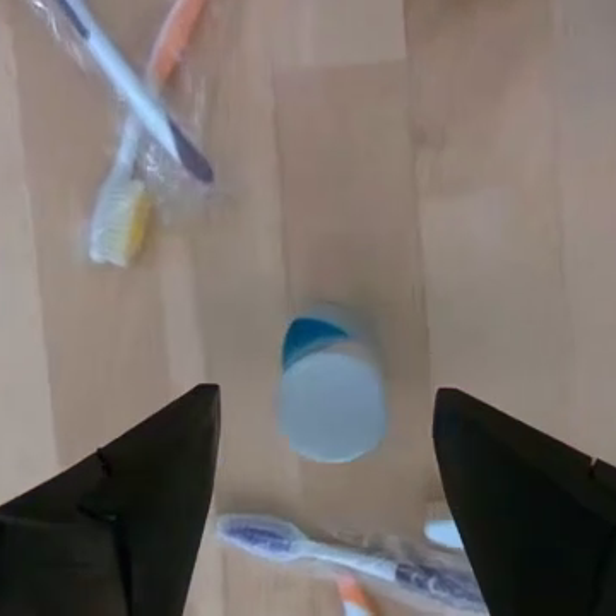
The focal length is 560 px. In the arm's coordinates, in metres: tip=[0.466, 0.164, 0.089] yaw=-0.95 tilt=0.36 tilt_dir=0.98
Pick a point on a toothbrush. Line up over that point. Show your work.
Toothbrush: at (144, 103)
Spot straight below the gripper: (325, 410)
Error right in the image ~ -0.062 m
Error up in the image ~ 0.086 m
Image right, in the arm's axes = (cos(yaw), sin(yaw)) = (cos(-0.95), sin(-0.95)) = (0.582, -0.813)
Image up, in the arm's axes = (-sin(yaw), cos(yaw)) = (0.813, 0.582)
Move = error right * image right + error up * image up = -0.062 * (0.582, -0.813) + 0.086 * (0.813, 0.582) = (0.034, 0.100) m
New position = tip + move = (0.466, 0.164) + (0.034, 0.100) = (0.500, 0.264) m
Length of the move = sqrt(0.034**2 + 0.100**2) = 0.106 m
Lined up before moving (within 0.02 m)? 0.106 >= 0.02, so no
